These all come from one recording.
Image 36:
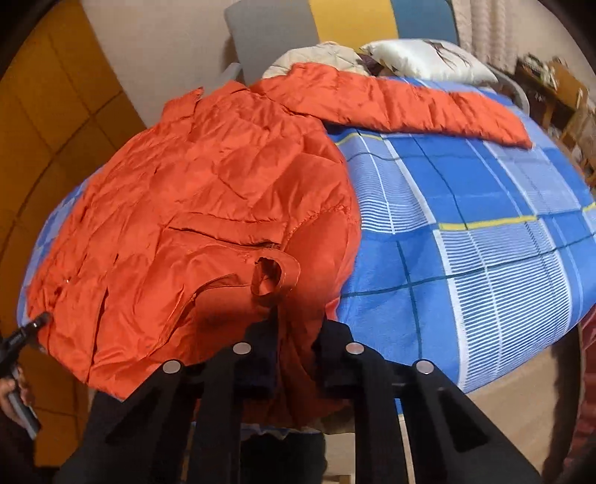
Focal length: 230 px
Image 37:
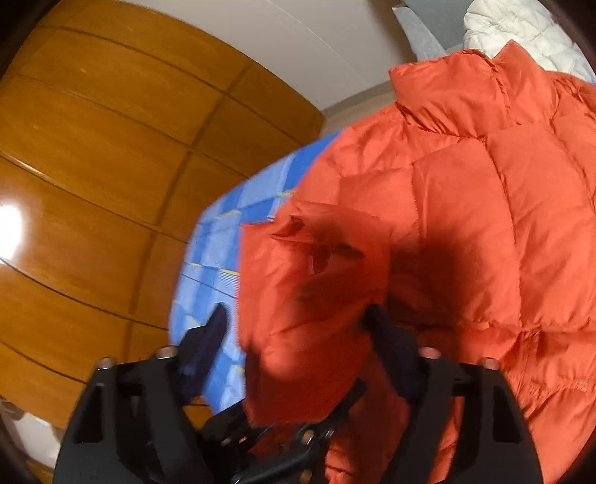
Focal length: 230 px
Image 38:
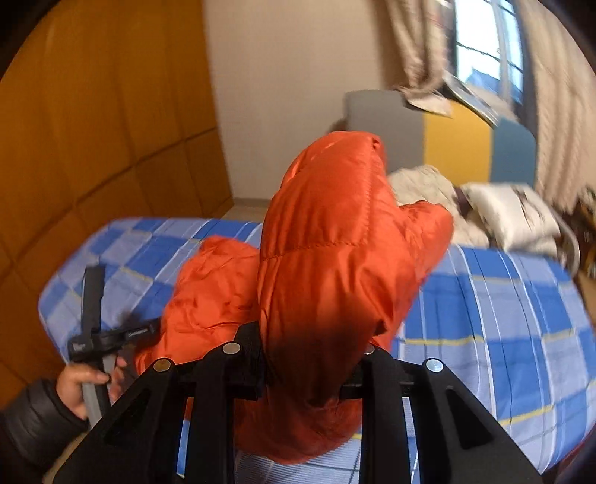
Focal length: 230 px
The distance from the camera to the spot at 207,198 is 153 cm.
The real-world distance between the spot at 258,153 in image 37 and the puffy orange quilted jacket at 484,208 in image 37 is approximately 118 cm.
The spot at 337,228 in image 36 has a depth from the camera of 14 cm.
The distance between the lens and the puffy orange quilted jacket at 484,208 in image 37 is 10 cm.
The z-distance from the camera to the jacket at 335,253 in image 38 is 8 cm.
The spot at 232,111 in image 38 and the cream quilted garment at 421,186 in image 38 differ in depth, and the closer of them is the cream quilted garment at 421,186 in image 38.
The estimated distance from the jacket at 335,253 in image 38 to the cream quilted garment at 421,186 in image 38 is 94 cm.
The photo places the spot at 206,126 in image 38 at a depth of 133 cm.
